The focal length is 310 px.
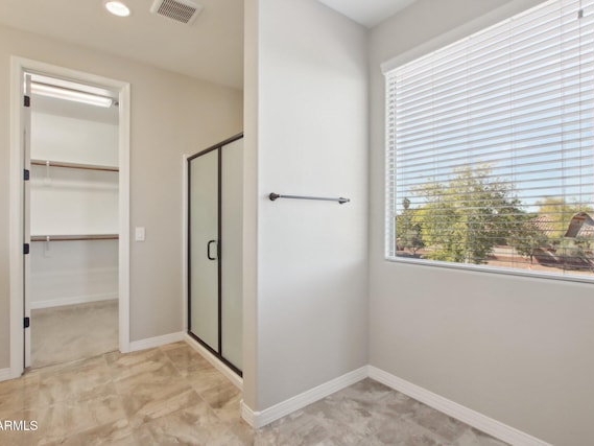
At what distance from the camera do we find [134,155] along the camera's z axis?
287 centimetres

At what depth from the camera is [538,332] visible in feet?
5.16

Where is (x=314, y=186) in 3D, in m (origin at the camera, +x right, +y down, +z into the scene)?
(0.12, -0.24, 2.05)

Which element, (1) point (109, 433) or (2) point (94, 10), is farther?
(2) point (94, 10)

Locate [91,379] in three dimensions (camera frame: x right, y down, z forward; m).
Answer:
(-1.54, 1.17, 2.32)

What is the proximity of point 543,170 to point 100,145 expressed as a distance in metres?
5.25

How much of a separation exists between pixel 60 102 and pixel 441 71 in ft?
14.0

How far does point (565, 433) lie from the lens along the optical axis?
1488 mm

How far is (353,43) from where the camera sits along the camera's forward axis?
2288 mm

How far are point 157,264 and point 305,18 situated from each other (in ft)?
8.00

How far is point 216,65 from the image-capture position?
2999 mm

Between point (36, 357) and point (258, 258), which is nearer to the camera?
point (258, 258)

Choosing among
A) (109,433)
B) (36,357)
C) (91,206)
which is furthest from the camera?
(91,206)

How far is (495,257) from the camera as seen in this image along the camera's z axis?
1.76 metres

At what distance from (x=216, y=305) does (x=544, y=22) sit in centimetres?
278

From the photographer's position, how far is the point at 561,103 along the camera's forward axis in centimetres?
152

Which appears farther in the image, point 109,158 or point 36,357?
point 109,158

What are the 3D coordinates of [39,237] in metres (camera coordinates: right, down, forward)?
(-3.37, 0.19, 4.06)

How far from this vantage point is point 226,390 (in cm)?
220

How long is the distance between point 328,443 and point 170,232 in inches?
90.2

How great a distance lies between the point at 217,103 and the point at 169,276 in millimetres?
1899

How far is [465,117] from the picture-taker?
188 centimetres

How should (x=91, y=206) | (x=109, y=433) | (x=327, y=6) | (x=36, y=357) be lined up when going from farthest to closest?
(x=91, y=206) → (x=36, y=357) → (x=327, y=6) → (x=109, y=433)
